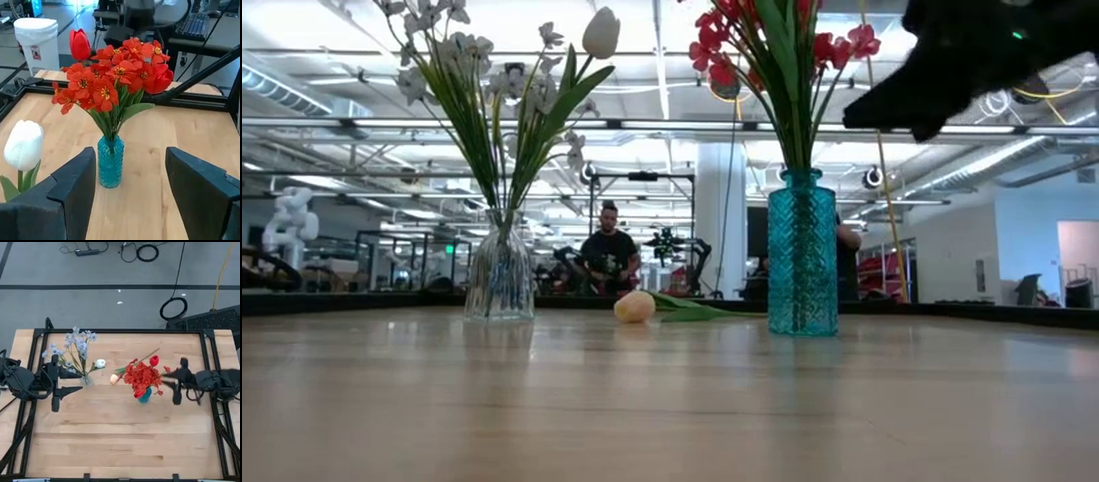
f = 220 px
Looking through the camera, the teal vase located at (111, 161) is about 444 millimetres away.
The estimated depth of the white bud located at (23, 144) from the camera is 182 millimetres.
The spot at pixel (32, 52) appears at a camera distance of 2347 millimetres.
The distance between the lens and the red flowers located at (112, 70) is 266 millimetres.
